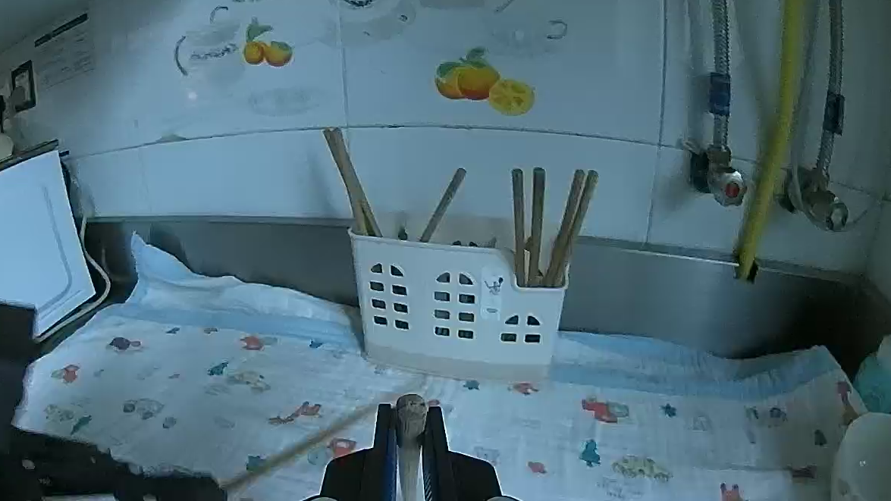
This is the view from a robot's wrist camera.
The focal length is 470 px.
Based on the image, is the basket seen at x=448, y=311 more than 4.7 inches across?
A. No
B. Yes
B.
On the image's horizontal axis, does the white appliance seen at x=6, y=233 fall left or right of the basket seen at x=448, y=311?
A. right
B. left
B.
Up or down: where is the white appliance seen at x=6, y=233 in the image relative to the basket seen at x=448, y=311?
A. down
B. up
B.
